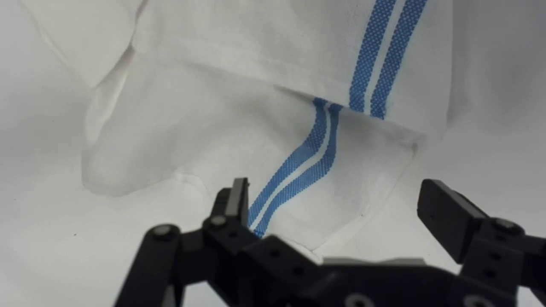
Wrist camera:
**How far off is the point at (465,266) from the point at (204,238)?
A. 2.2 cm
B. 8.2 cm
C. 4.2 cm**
B

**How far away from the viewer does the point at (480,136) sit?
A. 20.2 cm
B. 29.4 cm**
A

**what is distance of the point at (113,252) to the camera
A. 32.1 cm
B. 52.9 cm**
A

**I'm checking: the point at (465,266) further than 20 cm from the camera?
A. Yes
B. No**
B

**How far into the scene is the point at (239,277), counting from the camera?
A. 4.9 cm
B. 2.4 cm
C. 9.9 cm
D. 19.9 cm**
C

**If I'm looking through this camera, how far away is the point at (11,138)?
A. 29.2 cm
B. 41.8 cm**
A

